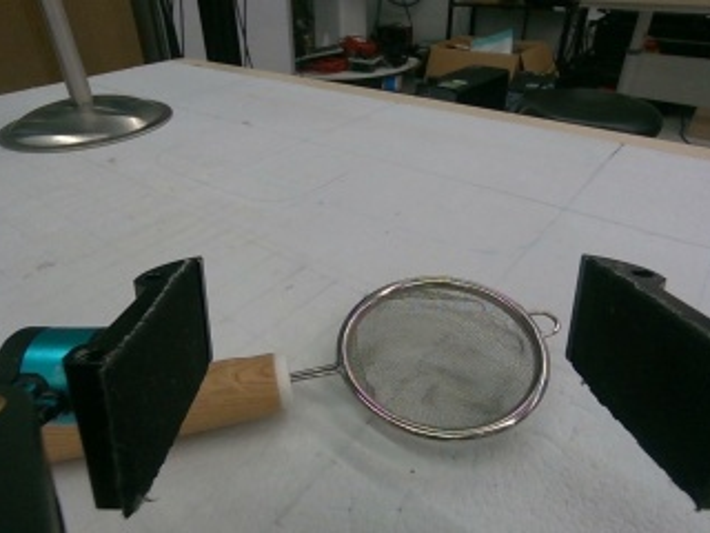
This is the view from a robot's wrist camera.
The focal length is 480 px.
the spot at pixel (351, 274) camera depth ... 227mm
estimated depth of the spot at pixel (673, 487) ... 136mm
distance camera to the spot at pixel (171, 101) ... 492mm
